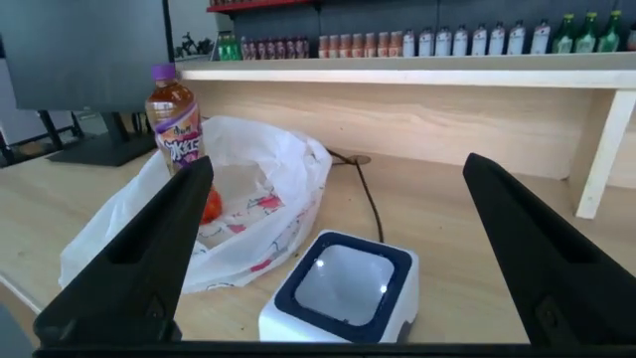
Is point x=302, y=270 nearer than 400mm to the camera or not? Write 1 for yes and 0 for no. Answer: 1
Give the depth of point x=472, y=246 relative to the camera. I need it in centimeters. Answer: 38.3cm
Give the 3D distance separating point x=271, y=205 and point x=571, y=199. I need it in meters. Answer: 0.421m
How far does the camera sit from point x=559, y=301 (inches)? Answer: 2.9in
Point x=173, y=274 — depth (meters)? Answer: 0.088m
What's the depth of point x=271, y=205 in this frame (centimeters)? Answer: 50.7cm
